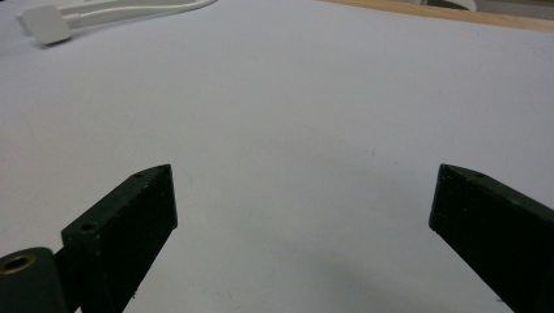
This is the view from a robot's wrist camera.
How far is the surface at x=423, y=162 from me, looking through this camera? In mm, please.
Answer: 174 mm
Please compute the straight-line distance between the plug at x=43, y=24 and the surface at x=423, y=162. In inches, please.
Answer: 16.0 in
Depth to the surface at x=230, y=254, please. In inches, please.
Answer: 5.5 in
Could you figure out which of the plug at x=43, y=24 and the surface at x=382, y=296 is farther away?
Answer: the plug at x=43, y=24
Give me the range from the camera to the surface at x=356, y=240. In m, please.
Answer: 0.142 m
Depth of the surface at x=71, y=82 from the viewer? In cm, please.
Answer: 26.8 cm
